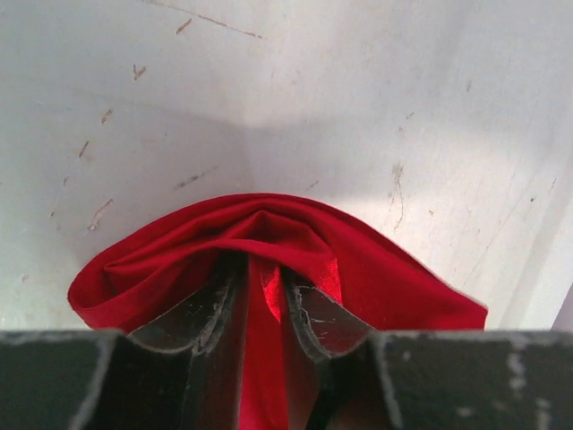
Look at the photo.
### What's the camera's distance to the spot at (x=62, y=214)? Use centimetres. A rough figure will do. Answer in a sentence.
It's roughly 11 cm from the lens.

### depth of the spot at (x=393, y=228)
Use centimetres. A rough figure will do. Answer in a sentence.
It's 23 cm away.

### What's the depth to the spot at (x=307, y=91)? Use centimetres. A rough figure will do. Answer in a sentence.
The depth is 15 cm.

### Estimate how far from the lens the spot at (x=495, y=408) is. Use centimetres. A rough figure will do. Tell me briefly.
Somewhere near 3 cm.

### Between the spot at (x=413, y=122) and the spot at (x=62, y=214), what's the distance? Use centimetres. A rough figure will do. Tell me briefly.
approx 17 cm

